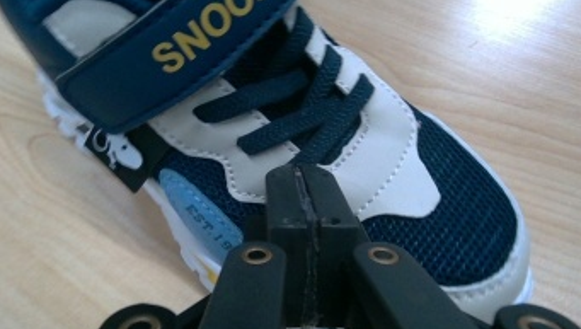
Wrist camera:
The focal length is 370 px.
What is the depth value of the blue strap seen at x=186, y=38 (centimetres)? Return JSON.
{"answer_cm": 11}
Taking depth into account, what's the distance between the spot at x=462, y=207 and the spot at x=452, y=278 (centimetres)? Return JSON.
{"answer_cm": 4}
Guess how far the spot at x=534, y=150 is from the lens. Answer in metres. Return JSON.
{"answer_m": 0.18}
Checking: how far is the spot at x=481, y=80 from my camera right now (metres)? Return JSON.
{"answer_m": 0.20}
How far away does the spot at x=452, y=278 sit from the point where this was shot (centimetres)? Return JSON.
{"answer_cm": 10}
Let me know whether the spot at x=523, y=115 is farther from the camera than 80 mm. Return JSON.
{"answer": true}
